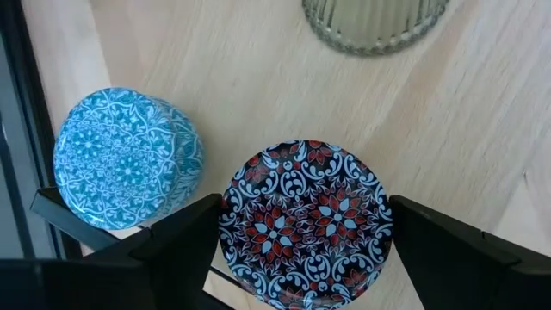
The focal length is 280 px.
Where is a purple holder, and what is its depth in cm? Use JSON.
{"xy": [306, 222], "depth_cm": 9.6}
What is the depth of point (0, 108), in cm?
36.6
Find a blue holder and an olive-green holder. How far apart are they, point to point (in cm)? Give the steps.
Blue holder: pixel (125, 157), depth ≈ 11.9 cm
Olive-green holder: pixel (374, 21), depth ≈ 13.2 cm
Difference across the image ≈ 12.9 cm
Depth difference = 13.2 - 11.9 = 1.3 cm
Distance = √(difference across the image² + depth difference²) = √(12.9² + 1.3²) = 13.0 cm
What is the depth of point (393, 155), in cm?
13.4
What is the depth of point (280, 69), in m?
0.146
